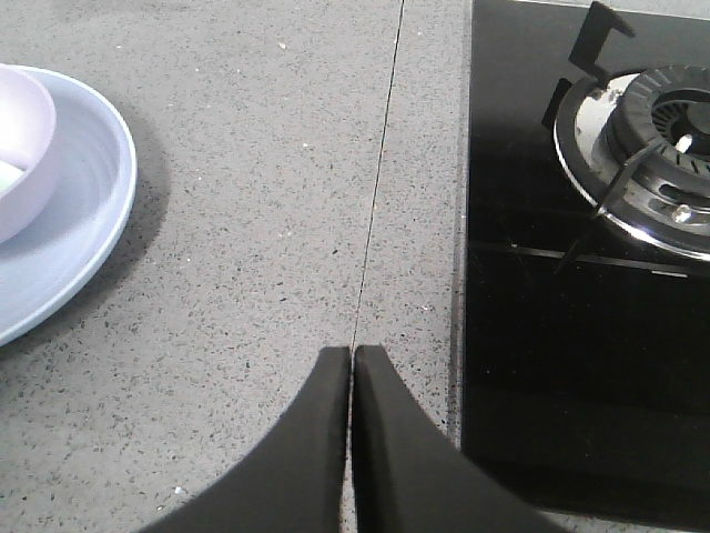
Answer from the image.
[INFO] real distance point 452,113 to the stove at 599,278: 16.6 centimeters
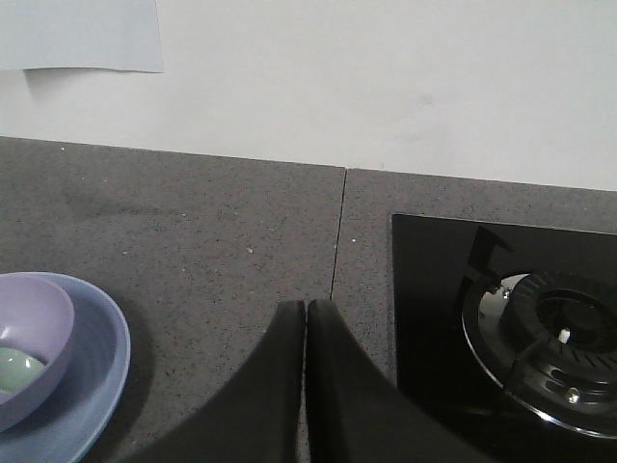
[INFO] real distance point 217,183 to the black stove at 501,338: 38.8 centimeters
